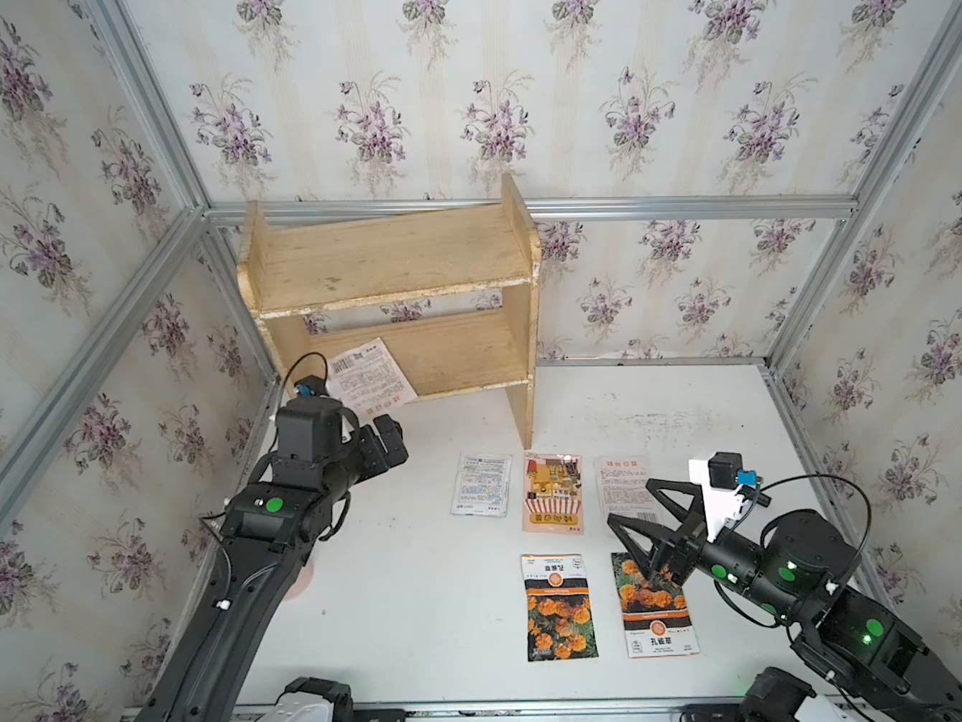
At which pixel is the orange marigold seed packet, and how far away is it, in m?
(560, 623), 0.846 m
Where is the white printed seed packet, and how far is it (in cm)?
(483, 480), 102.2 cm
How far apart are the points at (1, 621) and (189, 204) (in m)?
0.69
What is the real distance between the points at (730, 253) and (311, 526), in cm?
96.2
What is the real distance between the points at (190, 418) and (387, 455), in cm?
51.2
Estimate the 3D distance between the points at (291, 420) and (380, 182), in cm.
59.9
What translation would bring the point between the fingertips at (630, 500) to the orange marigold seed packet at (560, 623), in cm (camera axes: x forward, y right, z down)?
20.9, -6.4, 23.4
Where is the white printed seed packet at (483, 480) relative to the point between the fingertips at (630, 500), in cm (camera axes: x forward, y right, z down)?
38.5, -19.6, 2.5
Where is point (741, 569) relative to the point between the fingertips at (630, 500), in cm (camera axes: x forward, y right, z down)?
-9.3, 9.4, 5.6
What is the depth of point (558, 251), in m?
1.07
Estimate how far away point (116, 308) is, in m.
0.75
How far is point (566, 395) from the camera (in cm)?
117.5
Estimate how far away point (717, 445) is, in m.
1.09
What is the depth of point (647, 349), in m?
1.26
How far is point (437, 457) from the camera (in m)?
1.06
